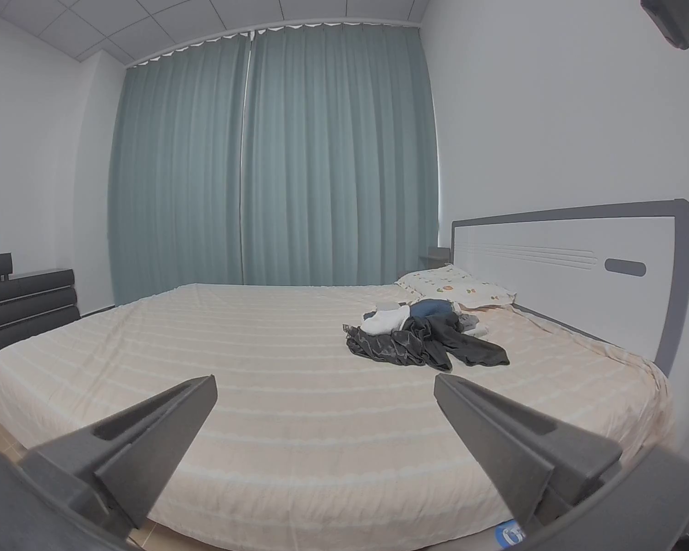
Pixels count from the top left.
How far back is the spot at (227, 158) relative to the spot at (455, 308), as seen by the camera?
The spot at (227, 158) is 0.889 m farther back.
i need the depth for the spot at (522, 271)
Maybe 0.959 m.
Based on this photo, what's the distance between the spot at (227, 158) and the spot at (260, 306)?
Roughly 1.461 m in a straight line.
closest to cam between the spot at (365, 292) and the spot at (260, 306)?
Pretty sure it's the spot at (260, 306).
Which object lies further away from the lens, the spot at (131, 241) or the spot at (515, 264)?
Looks like the spot at (131, 241).
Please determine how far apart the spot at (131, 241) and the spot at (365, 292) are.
Just about 2.348 m.
